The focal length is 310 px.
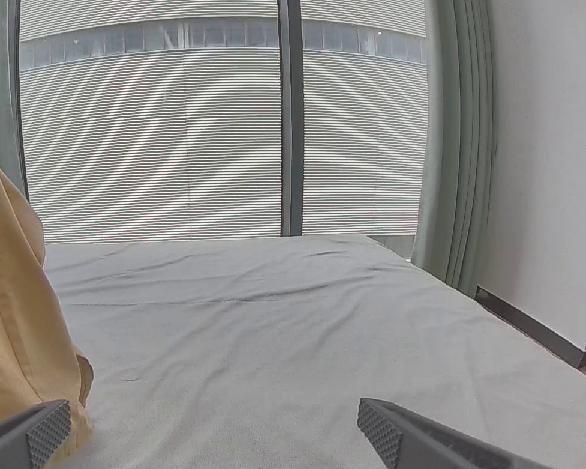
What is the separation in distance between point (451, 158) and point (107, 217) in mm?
1804

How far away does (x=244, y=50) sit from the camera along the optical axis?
1431 millimetres

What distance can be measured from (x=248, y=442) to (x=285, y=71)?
1509 mm

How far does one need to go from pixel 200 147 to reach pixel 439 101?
1234mm

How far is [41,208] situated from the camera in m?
1.28

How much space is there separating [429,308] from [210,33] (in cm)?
151.2

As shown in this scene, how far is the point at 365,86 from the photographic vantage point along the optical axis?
1.52 m

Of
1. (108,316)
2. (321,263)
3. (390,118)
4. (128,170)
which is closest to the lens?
(108,316)

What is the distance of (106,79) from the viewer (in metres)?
1.26

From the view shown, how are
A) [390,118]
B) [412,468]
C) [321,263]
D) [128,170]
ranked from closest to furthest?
[412,468]
[321,263]
[128,170]
[390,118]

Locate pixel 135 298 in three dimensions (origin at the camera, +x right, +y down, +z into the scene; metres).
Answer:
(-0.434, 0.179, 0.779)

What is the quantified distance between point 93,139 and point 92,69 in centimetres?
35.9

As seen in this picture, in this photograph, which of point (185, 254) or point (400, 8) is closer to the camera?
point (185, 254)

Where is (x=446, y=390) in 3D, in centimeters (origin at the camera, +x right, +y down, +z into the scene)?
(28.5, 26.6, 50.9)

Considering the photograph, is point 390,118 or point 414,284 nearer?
point 414,284

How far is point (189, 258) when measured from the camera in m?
1.15

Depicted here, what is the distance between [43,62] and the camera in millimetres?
1140

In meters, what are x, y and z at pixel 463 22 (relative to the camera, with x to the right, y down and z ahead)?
(0.965, -1.100, 1.430)

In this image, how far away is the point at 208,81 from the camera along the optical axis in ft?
4.64

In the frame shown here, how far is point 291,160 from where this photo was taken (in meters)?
1.49

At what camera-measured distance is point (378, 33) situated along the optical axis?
147.8 cm

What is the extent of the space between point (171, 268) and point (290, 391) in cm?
69.5

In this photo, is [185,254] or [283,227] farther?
[283,227]
